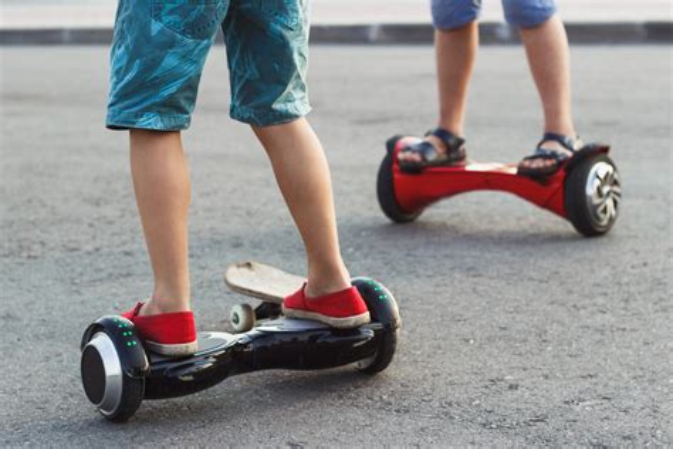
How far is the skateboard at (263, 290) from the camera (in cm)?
362.5
